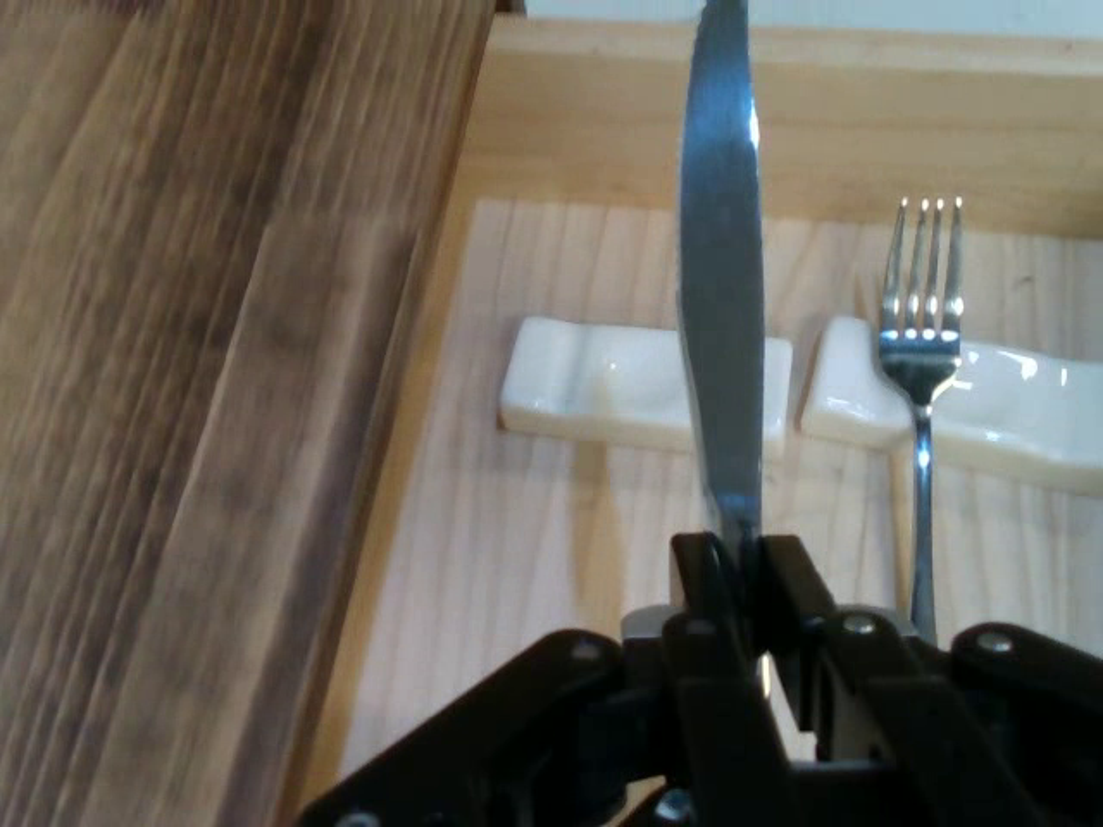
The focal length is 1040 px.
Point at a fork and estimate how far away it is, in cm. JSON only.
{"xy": [917, 348], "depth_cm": 36.2}
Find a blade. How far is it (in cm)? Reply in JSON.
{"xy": [721, 219], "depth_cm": 16.8}
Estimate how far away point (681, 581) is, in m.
0.16
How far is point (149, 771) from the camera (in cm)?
26.2
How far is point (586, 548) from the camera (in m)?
0.38
